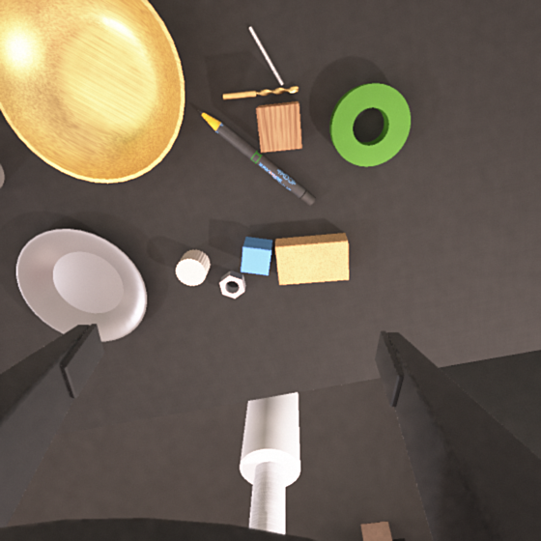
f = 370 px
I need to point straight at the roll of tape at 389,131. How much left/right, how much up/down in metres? Shift it 0.111 m to the right and 0.022 m up.
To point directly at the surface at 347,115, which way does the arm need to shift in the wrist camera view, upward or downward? Up, as the camera sees it.
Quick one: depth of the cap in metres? Its depth is about 0.395 m.
